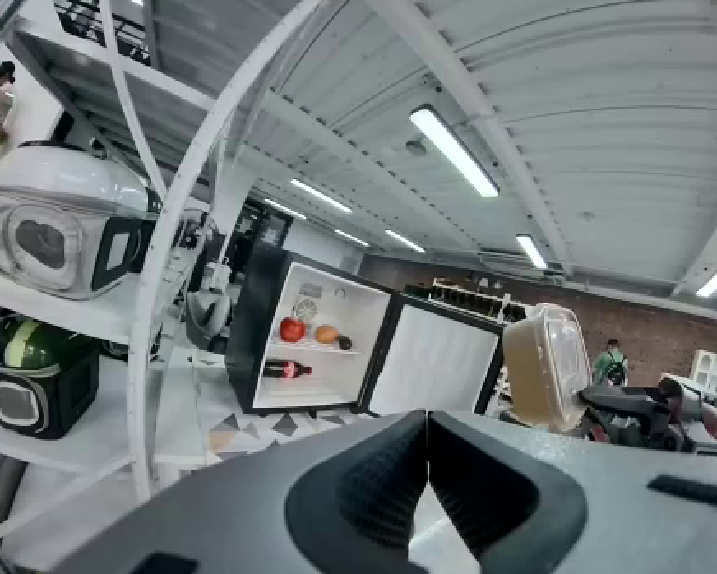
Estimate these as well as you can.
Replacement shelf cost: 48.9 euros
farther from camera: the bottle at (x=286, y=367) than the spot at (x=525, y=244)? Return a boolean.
false
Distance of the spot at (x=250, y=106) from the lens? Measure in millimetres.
The depth is 1040 millimetres.
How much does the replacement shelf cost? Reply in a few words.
48.9 euros
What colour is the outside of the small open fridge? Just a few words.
Black or dark grey
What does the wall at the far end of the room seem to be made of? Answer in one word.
Brick
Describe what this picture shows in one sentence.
A wide-angle view past a gripper's dark jaws shows a large room with a small open fridge holding some food and a drink, a plastic container held up on the right, and shelves on the left.
